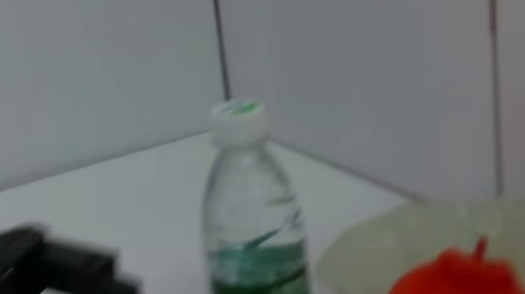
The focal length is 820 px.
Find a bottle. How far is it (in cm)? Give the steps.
Location: (257, 268)
Edge pixels: (207, 254), (305, 245)
Size in pixels = √((305 - 207)² + (254 - 245)²) = 98 px
Real size ≈ 5.6 cm
Distance = focal length · real size / size in pixels = 820 · 5.6 / 98 = 46.9 cm
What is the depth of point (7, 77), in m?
0.867
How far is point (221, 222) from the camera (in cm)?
45.8
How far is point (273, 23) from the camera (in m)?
0.868
